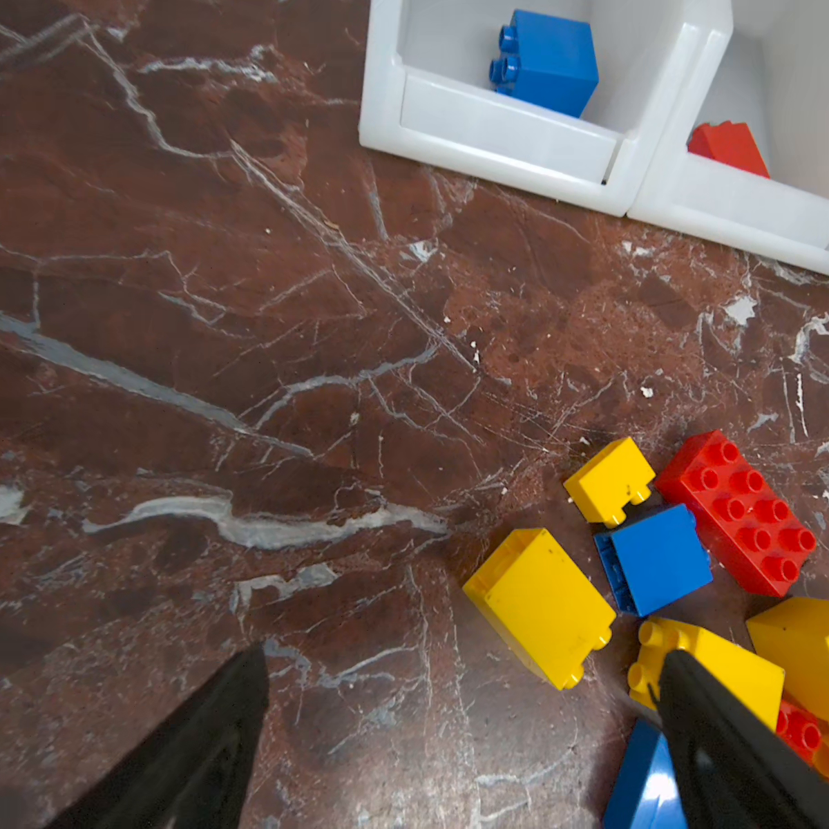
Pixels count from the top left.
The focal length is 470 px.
1. If a tool must reach the red lego at <760, 542> from the side facing the blue brick at <544, 70>, is that left or right, from the camera's view? Answer in JSON.
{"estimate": "left"}
2. Which direction should the red lego at <760, 542> be nudged, left or right, to bring it sideways toward the blue brick at <544, 70> in the picture? Answer in JSON.
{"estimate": "left"}
